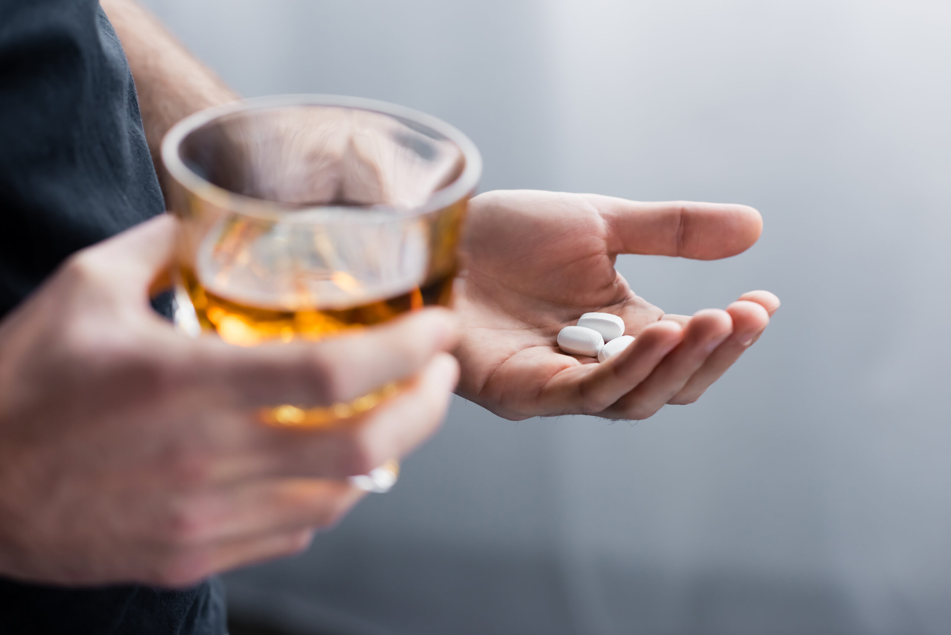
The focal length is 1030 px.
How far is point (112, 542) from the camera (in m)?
0.273
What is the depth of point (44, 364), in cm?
25.1
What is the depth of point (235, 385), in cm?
24.0
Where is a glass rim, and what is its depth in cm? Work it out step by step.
Pixel: (286, 211)
Edges: (164, 154), (480, 165)
Size in pixels = √((480 - 164)² + (165 - 154)²) = 316 px
Real size ≈ 8.5 cm
Distance from the camera = focal length × real size / size in pixels = 1030 × 8.5 / 316 = 27.7 cm
